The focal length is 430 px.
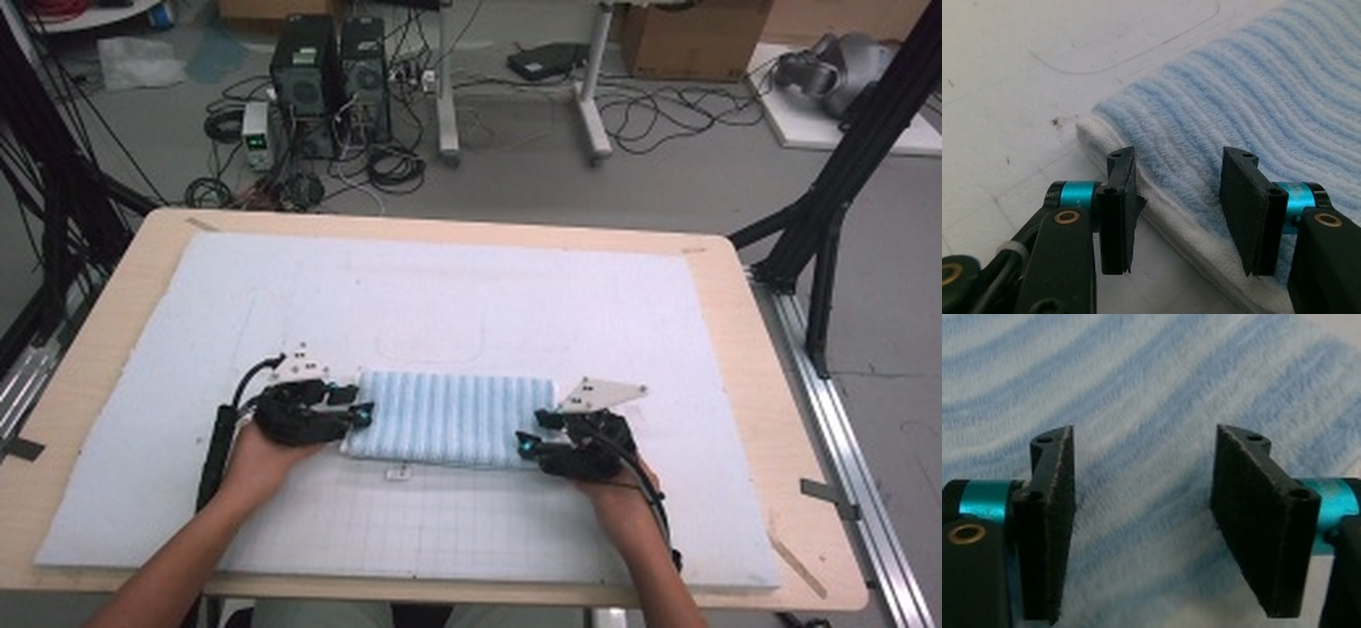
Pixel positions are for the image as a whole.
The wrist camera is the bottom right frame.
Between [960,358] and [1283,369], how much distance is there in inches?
4.32

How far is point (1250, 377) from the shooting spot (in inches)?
4.86

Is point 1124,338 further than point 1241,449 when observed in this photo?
Yes

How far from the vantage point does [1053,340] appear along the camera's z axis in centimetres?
15.2

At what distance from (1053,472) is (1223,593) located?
0.193 feet

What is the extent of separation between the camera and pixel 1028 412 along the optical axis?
0.419 ft

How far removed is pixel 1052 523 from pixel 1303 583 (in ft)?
0.15

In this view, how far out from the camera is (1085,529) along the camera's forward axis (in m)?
0.11

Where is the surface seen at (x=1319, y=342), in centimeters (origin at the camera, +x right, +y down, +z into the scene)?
(5.0, -3.9, 13.2)

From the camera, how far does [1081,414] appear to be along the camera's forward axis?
5.24 inches

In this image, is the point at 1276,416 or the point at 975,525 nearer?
the point at 975,525

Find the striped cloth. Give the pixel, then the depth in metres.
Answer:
[1011,359], 0.146 metres

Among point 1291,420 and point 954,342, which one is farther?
point 954,342

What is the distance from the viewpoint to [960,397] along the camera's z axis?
131mm

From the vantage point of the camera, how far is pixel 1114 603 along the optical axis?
108 mm

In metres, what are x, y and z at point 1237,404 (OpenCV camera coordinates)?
(0.024, -0.019, 0.122)

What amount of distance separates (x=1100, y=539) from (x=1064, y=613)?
2.2cm

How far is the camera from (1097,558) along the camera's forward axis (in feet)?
0.36
